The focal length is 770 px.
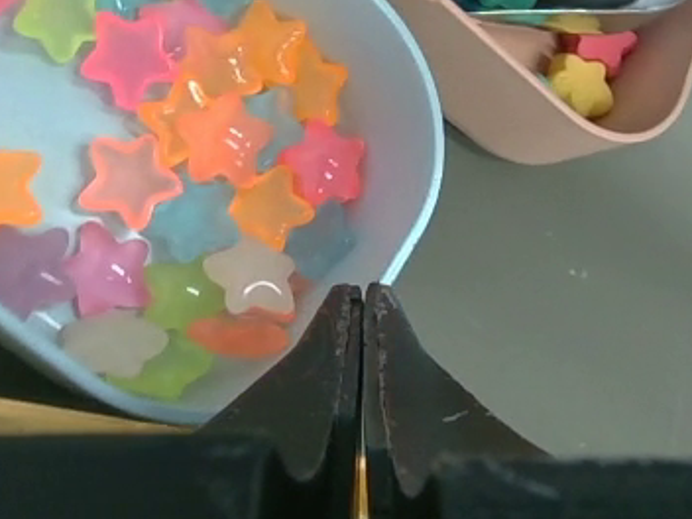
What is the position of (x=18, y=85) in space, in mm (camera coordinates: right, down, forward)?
(-69, -37, 160)

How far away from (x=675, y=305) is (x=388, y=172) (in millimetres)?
144

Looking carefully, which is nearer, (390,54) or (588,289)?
(390,54)

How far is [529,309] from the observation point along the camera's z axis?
23.4 cm

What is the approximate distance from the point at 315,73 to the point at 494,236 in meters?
0.080

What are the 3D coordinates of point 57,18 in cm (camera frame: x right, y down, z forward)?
(-6.2, -5.2, 16.3)

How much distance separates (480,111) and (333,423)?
14.2cm

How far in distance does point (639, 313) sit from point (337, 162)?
0.133m

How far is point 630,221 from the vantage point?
10.31 inches

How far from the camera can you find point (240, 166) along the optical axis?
0.177 metres

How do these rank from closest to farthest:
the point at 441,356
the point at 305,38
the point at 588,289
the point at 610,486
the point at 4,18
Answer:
1. the point at 610,486
2. the point at 4,18
3. the point at 305,38
4. the point at 441,356
5. the point at 588,289

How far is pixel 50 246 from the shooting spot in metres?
0.161

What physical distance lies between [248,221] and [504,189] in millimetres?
92

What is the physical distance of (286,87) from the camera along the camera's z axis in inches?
7.13

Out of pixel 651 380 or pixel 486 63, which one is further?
pixel 651 380

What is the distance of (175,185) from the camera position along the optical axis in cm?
17.2

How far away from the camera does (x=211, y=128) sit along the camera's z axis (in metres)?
0.176

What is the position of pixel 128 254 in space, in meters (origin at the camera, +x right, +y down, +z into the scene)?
(-0.047, -0.001, 0.167)

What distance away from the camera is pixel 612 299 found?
25.3cm

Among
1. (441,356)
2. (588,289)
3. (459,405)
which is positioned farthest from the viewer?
(588,289)

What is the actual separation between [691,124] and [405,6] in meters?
0.157

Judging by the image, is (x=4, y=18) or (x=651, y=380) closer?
(x=4, y=18)

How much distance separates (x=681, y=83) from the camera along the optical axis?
222mm
